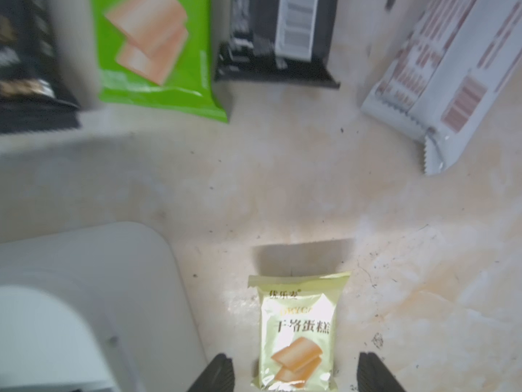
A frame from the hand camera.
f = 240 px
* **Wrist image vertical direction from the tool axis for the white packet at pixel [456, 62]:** up
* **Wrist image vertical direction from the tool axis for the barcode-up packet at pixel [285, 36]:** up
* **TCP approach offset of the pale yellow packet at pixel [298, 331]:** 3.1 centimetres
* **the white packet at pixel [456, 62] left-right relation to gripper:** right
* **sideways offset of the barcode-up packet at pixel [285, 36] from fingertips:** 0.6 centimetres left
